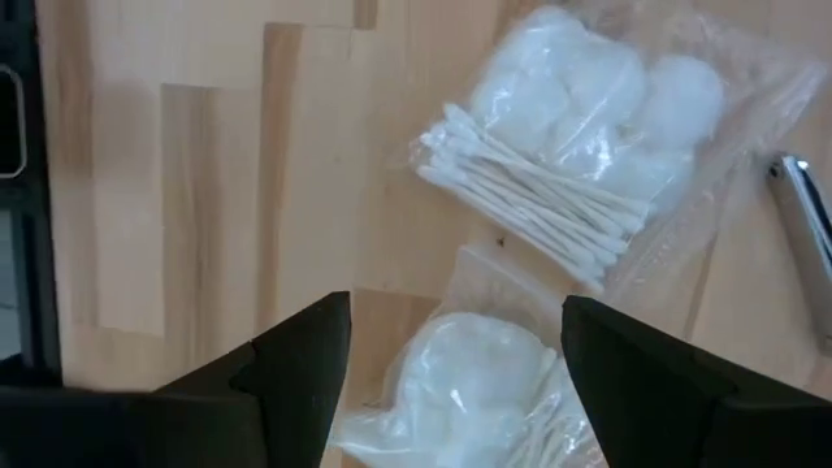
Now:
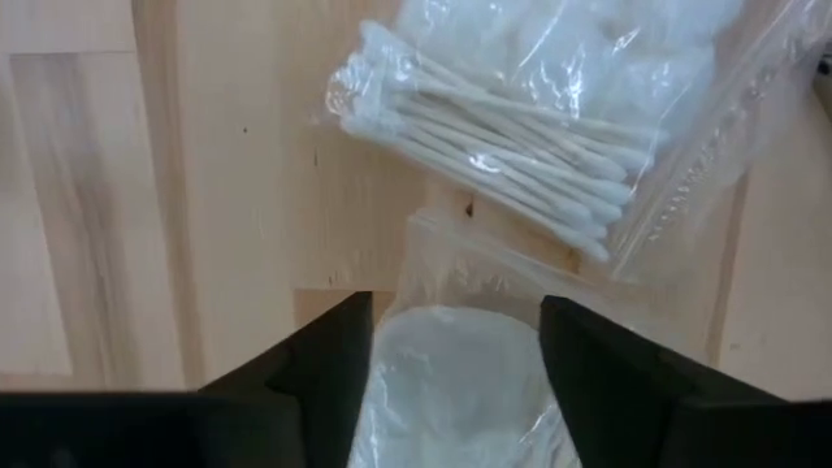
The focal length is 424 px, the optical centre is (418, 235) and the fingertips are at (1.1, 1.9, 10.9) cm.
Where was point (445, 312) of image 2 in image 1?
[476, 318]
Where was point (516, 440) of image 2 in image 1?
[521, 419]
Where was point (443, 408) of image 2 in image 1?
[469, 389]
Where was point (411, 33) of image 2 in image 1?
[481, 118]
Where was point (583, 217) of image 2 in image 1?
[588, 260]
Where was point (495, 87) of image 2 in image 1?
[536, 161]
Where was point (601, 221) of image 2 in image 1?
[601, 264]
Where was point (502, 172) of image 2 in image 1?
[532, 220]
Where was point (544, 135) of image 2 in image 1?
[567, 198]
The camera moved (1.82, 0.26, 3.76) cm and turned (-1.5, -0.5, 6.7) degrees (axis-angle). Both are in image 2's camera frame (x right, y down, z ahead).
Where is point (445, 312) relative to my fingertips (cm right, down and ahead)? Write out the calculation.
Same point in image 1: (476, 318)
Lens distortion: small
Without the rotation = (476, 318) rotated by (1.5, 0.5, -6.7) degrees = (488, 299)
Shift in x = 488 - 445 = 43 px
Pixels from centre = 488 - 418 = 70 px
Depth = (focal length · move right - pixels from centre · move ahead) / shift = (424 · 1.82 - 70 · 3.76) / 43 = (771.68 - 263.2) / 43 = 508.48 / 43 = 11.8 cm
Right of the camera = (x - centre x) · depth / focal length = (445 - 418) · 11.8 / 424 = 0.8 cm
Down from the camera = (y - centre y) · depth / focal length = (312 - 235) · 11.8 / 424 = 2.1 cm
Offset = (right, down, depth) - fingertips = (0.8, 2.1, 11.8) - (1.1, 1.9, 10.9) = (-0.3, 0.2, 0.9) cm
Between the fingers? maybe
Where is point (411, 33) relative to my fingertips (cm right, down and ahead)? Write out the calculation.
Same point in image 1: (481, 118)
Lens distortion: small
Without the rotation = (481, 118) rotated by (1.5, 0.5, -6.7) degrees = (470, 99)
Shift in y = 99 - 33 = 66 px
Pixels from centre = 99 - 235 = -136 px
Depth = (focal length · move down - pixels from centre · move ahead) / shift = (424 · 0.26 - (-136) · 3.76) / 66 = (110.24 - (-511.36)) / 66 = 621.6 / 66 = 9.4 cm
Right of the camera = (x - centre x) · depth / focal length = (411 - 418) · 9.4 / 424 = -0.2 cm
Down from the camera = (y - centre y) · depth / focal length = (33 - 235) · 9.4 / 424 = -4.5 cm
Offset = (right, down, depth) - fingertips = (-0.2, -4.5, 9.4) - (1.1, 1.9, 10.9) = (-1.3, -6.4, -1.5) cm
Between the fingers? no
